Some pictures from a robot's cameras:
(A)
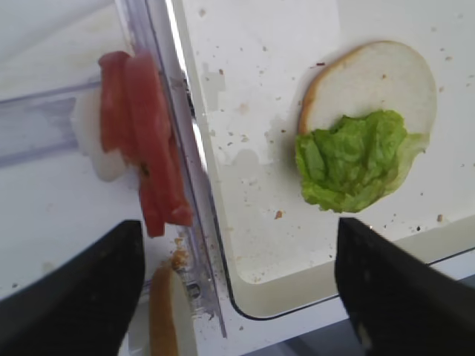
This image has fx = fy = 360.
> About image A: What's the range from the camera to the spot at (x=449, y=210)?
About 29.4 centimetres
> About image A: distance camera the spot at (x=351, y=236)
About 10.5 centimetres
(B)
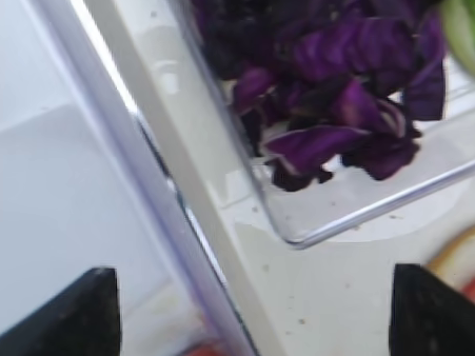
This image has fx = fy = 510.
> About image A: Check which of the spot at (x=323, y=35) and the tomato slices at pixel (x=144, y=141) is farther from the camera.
The spot at (x=323, y=35)
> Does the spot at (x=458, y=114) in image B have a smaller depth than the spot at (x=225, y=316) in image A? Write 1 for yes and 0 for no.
1
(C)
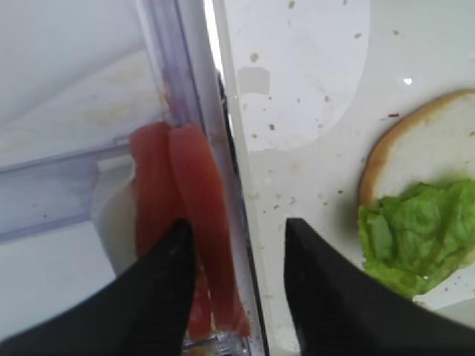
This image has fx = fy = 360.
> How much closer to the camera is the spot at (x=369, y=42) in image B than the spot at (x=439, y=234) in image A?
9.8 centimetres
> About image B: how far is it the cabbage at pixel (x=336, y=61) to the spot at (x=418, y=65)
About 3.7 centimetres
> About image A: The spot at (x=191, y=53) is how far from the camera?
About 20.0 centimetres
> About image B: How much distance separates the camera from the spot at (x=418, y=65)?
About 20.6 centimetres
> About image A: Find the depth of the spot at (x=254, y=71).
About 21.3 centimetres
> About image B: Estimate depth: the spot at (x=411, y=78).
About 20.7 centimetres
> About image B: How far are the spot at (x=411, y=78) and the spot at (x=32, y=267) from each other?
About 18.2 centimetres
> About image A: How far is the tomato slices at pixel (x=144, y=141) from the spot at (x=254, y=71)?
About 9.4 centimetres
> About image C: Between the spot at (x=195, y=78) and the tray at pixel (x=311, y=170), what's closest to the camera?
The spot at (x=195, y=78)
